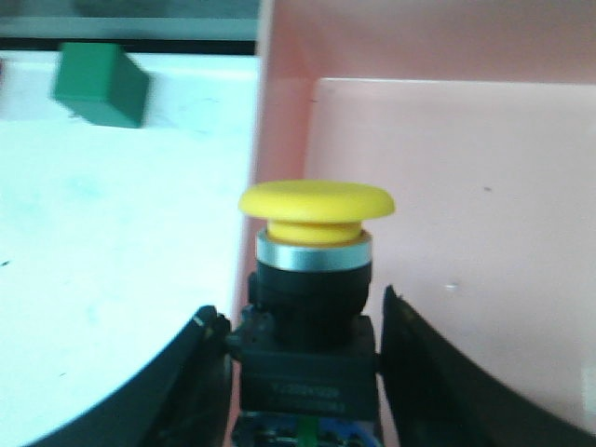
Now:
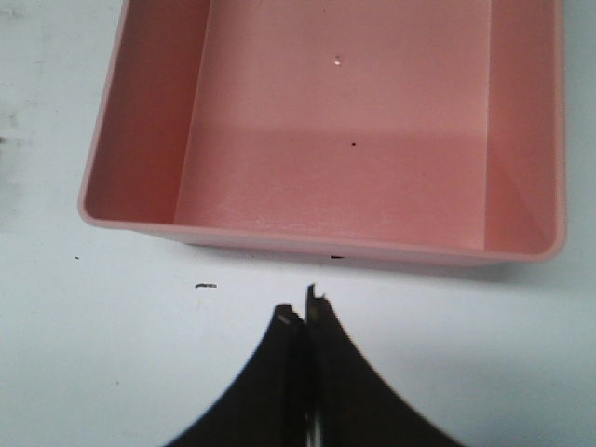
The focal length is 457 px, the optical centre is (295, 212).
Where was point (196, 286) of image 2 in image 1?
out of view
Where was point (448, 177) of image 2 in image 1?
out of view
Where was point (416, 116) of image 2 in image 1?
[555, 367]
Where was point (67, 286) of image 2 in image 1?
out of view
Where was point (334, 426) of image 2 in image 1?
on the gripper
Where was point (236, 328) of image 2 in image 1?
out of view
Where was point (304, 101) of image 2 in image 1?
hidden
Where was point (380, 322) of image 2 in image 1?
out of view
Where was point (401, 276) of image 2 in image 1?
out of view
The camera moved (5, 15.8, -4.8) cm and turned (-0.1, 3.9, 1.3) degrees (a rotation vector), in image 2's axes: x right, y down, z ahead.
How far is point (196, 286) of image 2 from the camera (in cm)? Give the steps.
Same point in image 1: out of view, so can't triangulate
Depth ≈ 32.8 cm
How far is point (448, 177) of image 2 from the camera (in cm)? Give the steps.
Same point in image 1: out of view, so can't triangulate
Depth ≈ 32.0 cm
